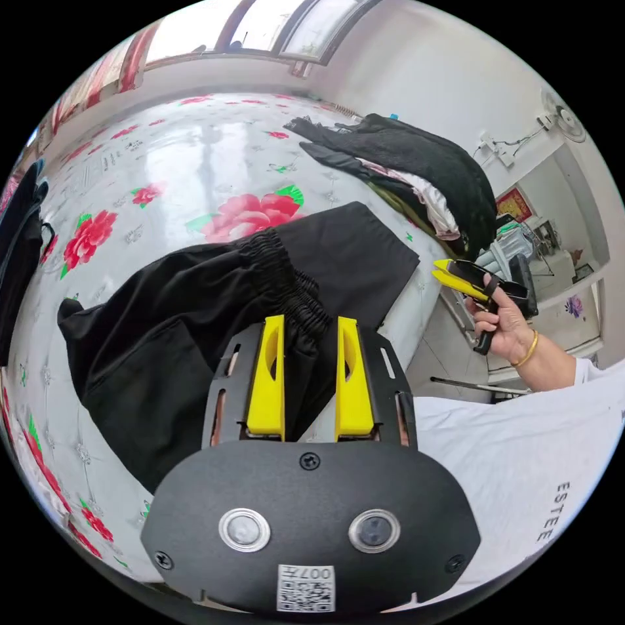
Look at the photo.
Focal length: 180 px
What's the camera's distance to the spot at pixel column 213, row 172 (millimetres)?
roughly 372 millimetres
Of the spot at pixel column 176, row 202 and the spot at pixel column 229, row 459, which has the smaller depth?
the spot at pixel column 229, row 459
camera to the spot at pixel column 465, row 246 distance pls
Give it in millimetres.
roughly 583 millimetres
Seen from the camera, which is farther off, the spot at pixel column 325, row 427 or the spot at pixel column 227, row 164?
the spot at pixel column 227, row 164
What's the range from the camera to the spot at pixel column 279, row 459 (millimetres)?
roughly 45 millimetres
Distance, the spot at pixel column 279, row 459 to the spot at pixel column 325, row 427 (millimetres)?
roughly 245 millimetres
